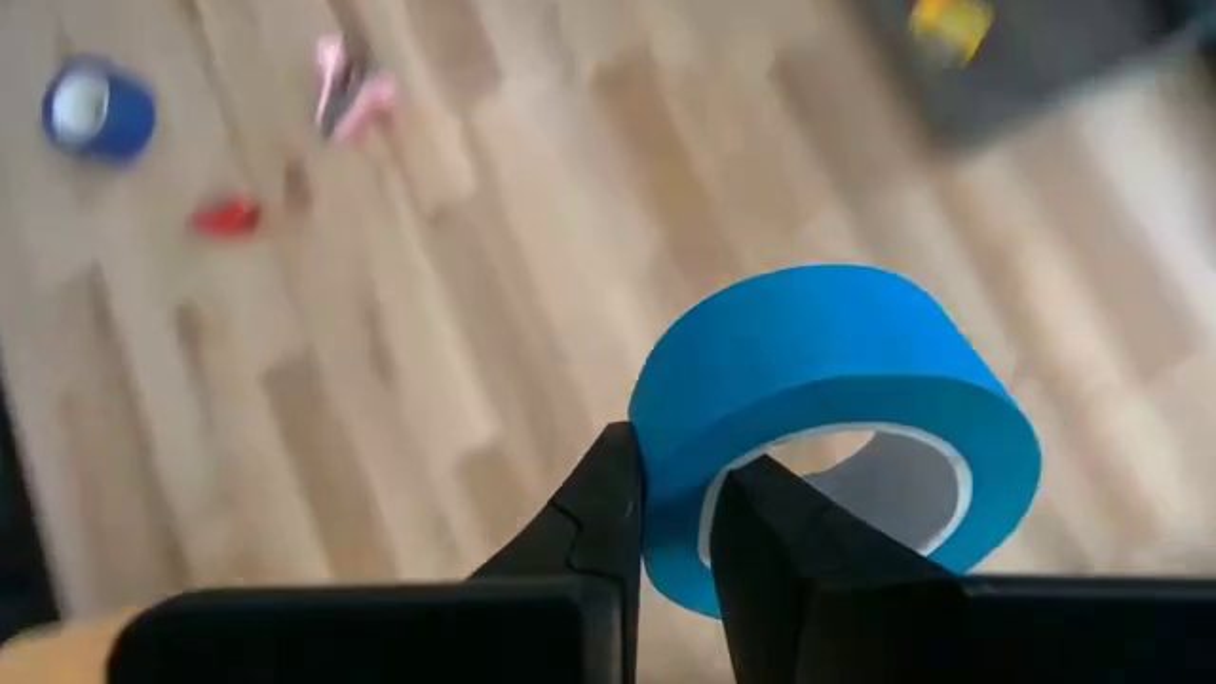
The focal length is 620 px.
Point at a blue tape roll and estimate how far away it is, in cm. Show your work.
Position in the image: (99, 103)
Edges: (78, 155), (121, 68)
Apparent size = sqrt((121 - 78)^2 + (155 - 68)^2) = 97 px
True size ≈ 6.4 cm
Depth = focal length * true size / apparent size = 620 * 6.4 / 97 = 40.9 cm
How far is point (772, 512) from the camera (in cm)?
7.2
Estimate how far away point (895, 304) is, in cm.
9.6
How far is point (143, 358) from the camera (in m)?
0.40
